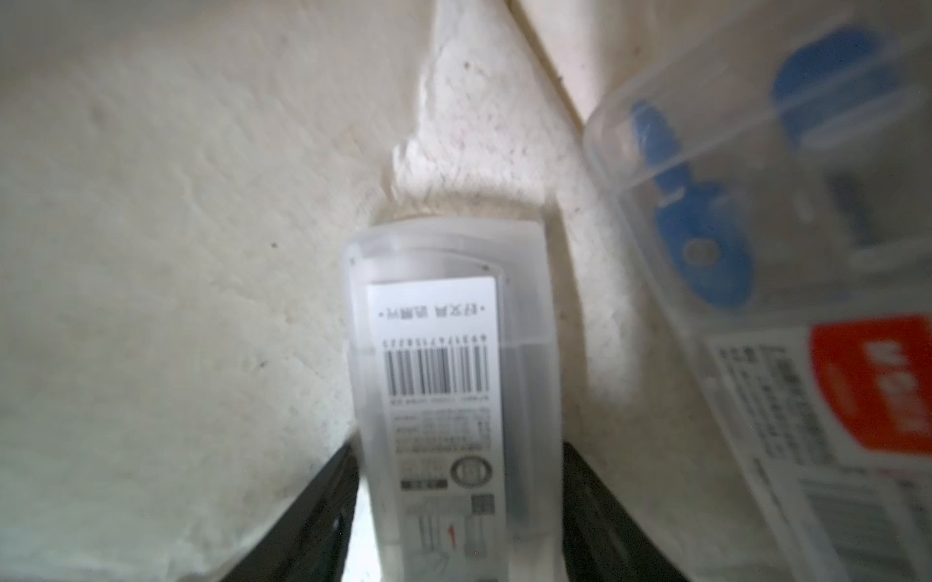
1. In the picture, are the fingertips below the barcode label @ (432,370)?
Yes.
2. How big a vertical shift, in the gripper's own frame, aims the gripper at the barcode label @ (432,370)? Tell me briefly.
About 4.1 centimetres up.
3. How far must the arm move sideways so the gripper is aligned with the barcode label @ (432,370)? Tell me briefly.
0.6 centimetres left, more or less.
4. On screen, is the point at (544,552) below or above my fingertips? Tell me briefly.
The point at (544,552) appears below the fingertips in the picture.
